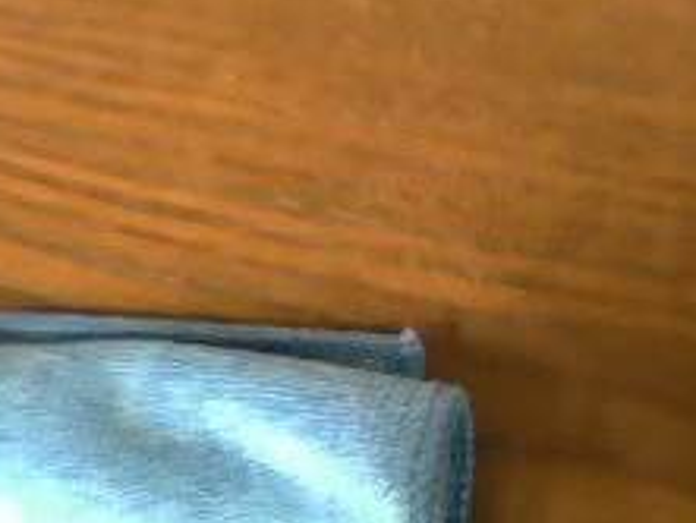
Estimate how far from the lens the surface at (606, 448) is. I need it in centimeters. 18.0 cm
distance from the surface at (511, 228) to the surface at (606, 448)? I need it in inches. 1.8 in
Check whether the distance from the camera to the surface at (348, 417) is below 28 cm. yes
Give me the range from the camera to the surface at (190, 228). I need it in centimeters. 20.9 cm
